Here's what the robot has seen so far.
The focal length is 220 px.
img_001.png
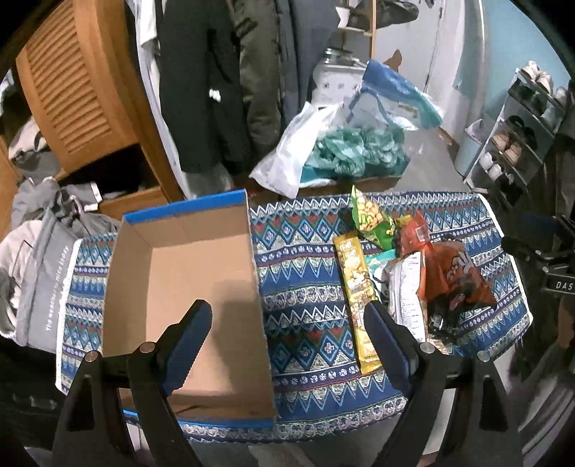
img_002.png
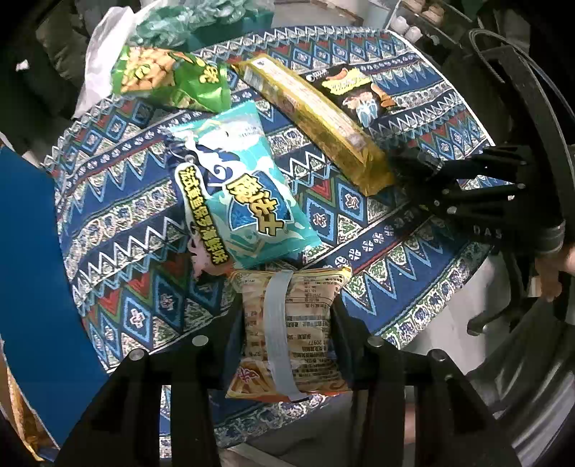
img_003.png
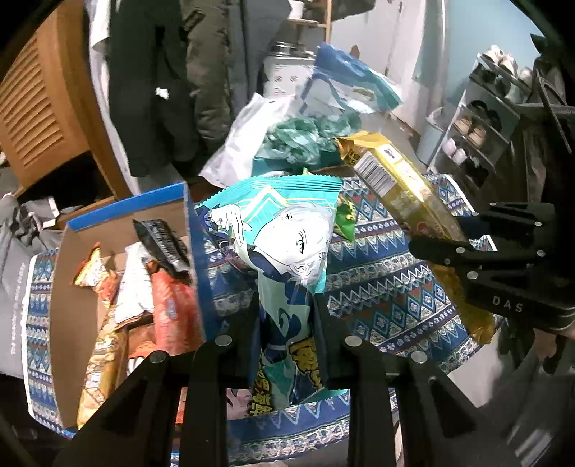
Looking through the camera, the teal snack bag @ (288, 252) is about 0.11 meters away.
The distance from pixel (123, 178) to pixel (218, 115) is 0.45 meters.
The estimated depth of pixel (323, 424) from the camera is 0.19 meters.
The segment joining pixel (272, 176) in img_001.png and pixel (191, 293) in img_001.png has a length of 0.34 meters.
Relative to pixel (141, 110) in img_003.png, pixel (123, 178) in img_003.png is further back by 0.24 meters.
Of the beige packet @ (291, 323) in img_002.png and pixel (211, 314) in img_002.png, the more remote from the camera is pixel (211, 314) in img_002.png.
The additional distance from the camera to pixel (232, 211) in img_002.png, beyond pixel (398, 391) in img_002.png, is 0.11 meters.
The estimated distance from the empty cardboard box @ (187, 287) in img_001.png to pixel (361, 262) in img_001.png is 0.29 meters.
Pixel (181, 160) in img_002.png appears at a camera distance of 0.16 meters.
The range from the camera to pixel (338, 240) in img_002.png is 0.18 meters.
